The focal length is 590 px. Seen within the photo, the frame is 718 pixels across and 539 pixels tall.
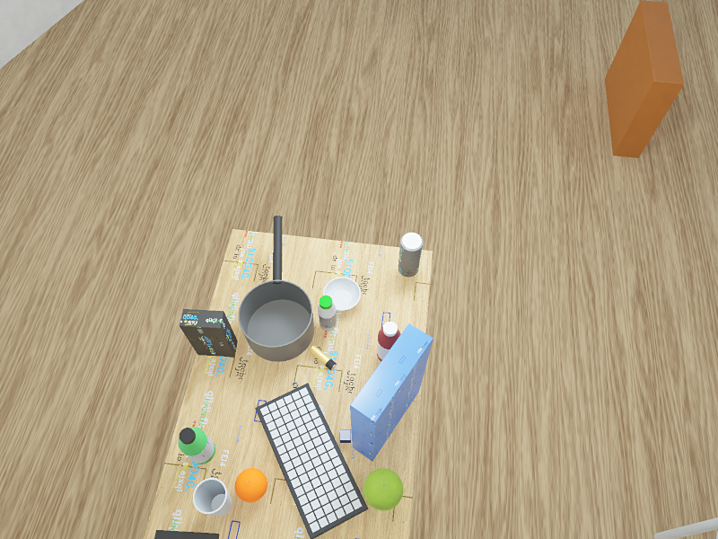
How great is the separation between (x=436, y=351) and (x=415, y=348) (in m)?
1.275

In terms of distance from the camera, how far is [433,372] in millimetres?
2270

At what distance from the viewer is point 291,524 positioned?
1.205 m

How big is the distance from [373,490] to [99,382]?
4.901 ft

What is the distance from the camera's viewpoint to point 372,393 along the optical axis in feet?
3.363

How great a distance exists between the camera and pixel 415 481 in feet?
6.793

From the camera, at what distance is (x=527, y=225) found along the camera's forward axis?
102.80 inches

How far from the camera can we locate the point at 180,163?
2.793m

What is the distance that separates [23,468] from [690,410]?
2.442 m

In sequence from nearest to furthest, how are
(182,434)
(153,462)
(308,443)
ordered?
(182,434)
(308,443)
(153,462)

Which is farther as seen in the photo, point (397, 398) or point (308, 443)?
point (308, 443)

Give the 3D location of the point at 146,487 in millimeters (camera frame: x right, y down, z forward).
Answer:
(-745, 764, 2063)

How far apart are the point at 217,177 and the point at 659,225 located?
2013 mm

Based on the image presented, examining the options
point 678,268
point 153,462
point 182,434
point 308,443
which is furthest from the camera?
point 678,268

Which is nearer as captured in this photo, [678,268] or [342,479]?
[342,479]

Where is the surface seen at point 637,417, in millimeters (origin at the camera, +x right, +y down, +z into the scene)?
(1034, 548, 2181)

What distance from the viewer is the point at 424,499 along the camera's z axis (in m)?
2.039

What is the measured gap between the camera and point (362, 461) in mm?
1267

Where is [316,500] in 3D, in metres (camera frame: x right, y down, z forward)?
(-0.088, 0.476, 1.211)

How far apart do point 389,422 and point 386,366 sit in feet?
0.592

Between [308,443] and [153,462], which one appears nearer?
[308,443]

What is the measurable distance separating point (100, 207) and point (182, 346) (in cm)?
82.3

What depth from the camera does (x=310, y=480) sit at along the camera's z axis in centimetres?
123.5
